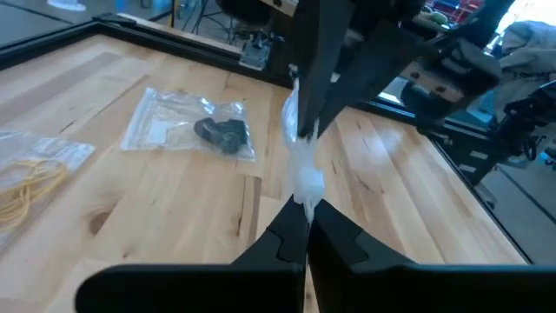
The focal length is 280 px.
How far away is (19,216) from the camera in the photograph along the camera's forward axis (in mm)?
218

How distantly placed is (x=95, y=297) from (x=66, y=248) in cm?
22.7

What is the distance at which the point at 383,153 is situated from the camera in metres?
0.50

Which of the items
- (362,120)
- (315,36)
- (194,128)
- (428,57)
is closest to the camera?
(315,36)

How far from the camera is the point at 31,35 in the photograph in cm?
42.1

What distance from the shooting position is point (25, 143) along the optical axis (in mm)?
277

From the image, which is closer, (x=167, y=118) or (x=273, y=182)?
(x=273, y=182)

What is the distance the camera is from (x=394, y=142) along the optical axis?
551mm

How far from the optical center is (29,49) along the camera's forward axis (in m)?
0.40

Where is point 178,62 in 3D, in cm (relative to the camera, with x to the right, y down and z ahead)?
(-20.0, -19.0, 55.0)

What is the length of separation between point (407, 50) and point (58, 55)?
1.679ft

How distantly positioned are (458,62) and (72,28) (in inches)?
23.57

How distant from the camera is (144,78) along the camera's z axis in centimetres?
45.8

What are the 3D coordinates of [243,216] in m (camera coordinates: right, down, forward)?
(-0.037, 0.058, 0.288)

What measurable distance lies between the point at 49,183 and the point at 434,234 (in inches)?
16.73

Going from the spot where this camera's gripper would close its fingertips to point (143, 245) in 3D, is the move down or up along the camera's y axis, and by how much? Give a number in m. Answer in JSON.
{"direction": "down", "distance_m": 0.052}

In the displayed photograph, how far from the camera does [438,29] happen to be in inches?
32.30

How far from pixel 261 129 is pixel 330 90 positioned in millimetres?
290

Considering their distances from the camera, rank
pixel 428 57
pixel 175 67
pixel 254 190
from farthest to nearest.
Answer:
pixel 175 67, pixel 254 190, pixel 428 57

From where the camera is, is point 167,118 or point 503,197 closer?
point 167,118

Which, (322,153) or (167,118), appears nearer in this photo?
(167,118)

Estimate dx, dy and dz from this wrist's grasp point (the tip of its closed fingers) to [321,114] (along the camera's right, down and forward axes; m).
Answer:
(0.012, -0.042, 0.038)

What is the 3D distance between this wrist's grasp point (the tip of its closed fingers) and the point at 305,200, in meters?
0.01

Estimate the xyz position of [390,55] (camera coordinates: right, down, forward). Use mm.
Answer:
(62, -59, 158)

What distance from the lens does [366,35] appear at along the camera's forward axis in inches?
7.02

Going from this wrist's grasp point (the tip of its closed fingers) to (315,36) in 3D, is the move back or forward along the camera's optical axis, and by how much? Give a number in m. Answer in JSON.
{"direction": "forward", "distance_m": 0.043}

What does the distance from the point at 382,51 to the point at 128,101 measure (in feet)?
1.17
